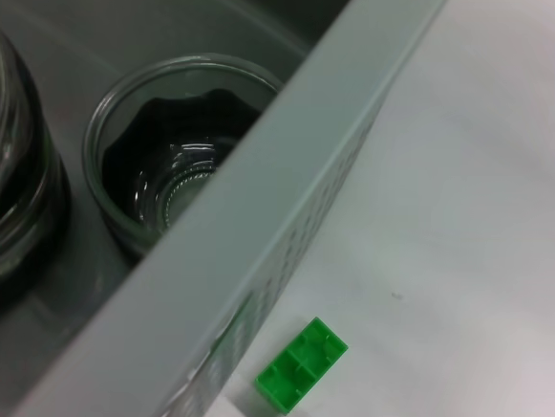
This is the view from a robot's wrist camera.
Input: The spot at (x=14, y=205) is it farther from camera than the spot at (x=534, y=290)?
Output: no
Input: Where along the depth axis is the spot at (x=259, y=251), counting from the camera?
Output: 6.0 cm
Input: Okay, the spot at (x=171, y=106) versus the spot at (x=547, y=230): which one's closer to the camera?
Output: the spot at (x=171, y=106)
